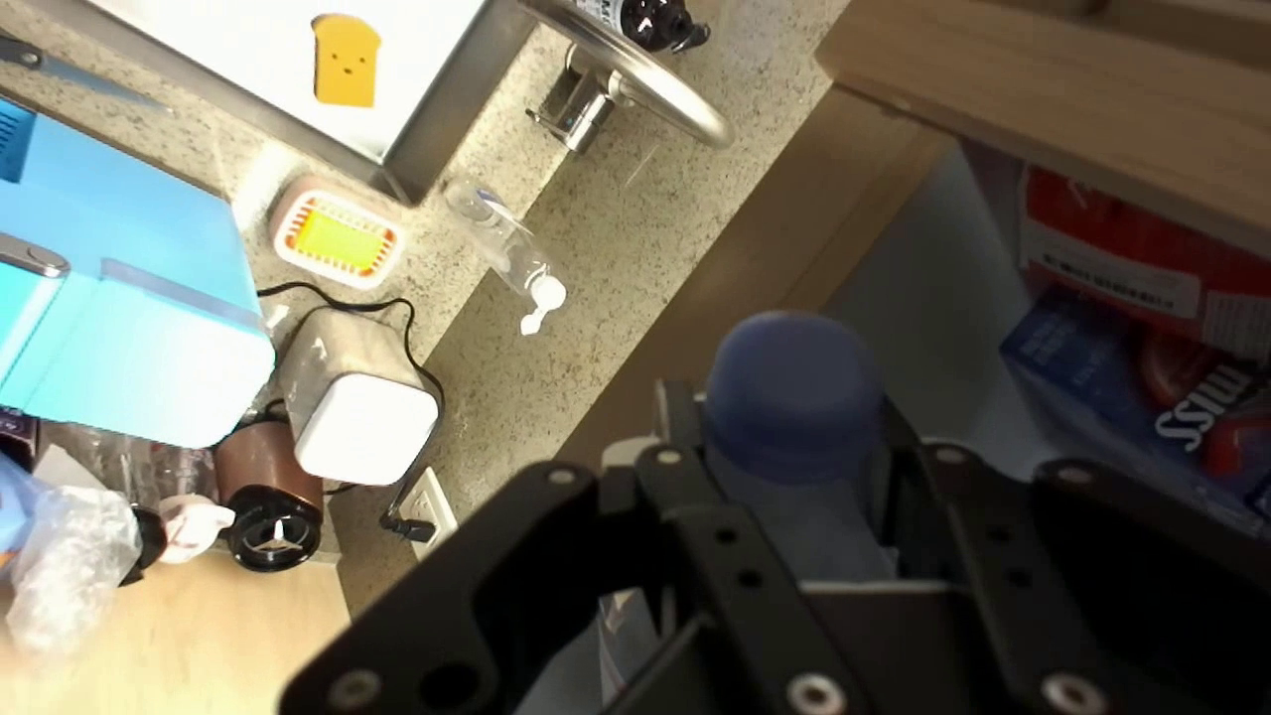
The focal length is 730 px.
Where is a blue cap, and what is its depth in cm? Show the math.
Pixel: (791, 383)
Edge pixels: (707, 391), (881, 404)
Span in the image = sqrt((881 - 707)**2 + (404 - 391)**2) = 174 px
True span ~ 3.6 cm
Depth = focal length * true span / span in the image = 730 * 3.6 / 174 = 15.1 cm
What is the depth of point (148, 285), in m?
0.51
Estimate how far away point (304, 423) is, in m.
0.77
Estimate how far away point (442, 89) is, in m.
0.92
